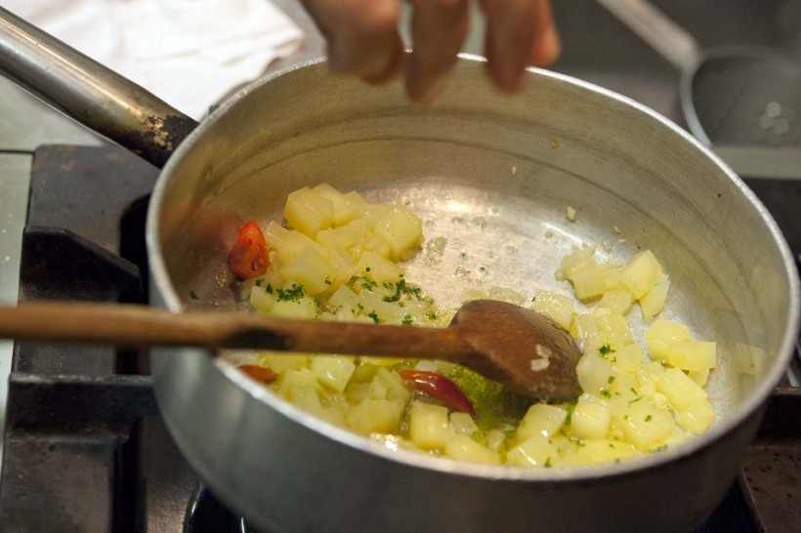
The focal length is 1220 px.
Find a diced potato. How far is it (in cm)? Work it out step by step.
Pixel: (603, 451)
Edges: (575, 453), (635, 449)
Apparent size = sqrt((635 - 575)^2 + (453 - 449)^2) = 60 px
Real size ≈ 1.9 cm
Distance = focal length * real size / apparent size = 1220 * 1.9 / 60 = 38.6 cm
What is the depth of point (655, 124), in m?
0.443
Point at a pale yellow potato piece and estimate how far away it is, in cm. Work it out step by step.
Pixel: (469, 450)
Edges: (445, 442), (499, 461)
Apparent size = sqrt((499 - 445)^2 + (461 - 442)^2) = 57 px
Real size ≈ 1.8 cm
Distance = focal length * real size / apparent size = 1220 * 1.8 / 57 = 38.5 cm
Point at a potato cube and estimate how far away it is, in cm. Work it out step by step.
Pixel: (646, 425)
Edges: (615, 416), (672, 431)
Apparent size = sqrt((672 - 615)^2 + (431 - 416)^2) = 59 px
Real size ≈ 1.9 cm
Distance = focal length * real size / apparent size = 1220 * 1.9 / 59 = 39.3 cm
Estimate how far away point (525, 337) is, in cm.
40.2
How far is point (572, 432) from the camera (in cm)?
40.2
